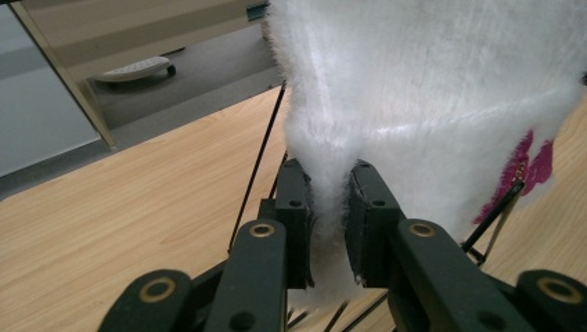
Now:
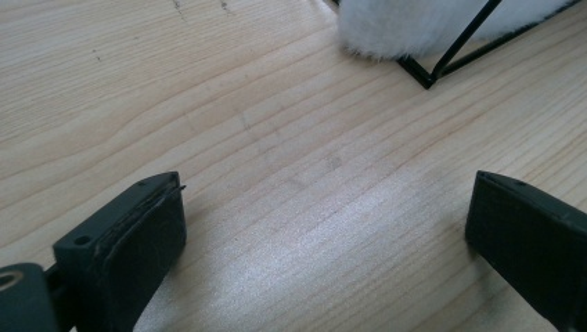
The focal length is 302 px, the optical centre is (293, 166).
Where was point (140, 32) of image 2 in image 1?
out of view
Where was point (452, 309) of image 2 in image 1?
out of view
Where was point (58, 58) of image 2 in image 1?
out of view
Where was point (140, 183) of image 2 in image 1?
on the gripper
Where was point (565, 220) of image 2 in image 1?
on the gripper
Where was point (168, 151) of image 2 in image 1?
out of view
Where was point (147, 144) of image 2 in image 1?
out of view
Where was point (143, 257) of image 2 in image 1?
on the gripper
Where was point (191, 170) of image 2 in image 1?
out of view
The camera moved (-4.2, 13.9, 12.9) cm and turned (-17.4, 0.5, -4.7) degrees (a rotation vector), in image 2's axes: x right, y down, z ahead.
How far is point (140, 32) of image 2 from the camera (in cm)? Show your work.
Same point in image 1: out of view, so can't triangulate
Depth by eye: about 14.2 cm
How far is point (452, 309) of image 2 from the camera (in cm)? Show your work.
Same point in image 1: out of view, so can't triangulate
Depth by eye: about 9.0 cm
